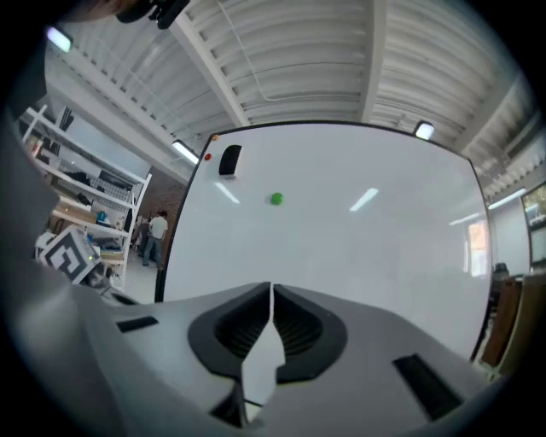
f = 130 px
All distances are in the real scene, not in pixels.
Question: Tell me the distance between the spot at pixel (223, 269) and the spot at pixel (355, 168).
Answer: 43.1 centimeters.

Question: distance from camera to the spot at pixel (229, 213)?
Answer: 34.6 centimeters.

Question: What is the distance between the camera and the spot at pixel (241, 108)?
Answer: 141.7 centimeters.

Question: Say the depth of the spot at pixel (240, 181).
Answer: 36.9 centimeters.

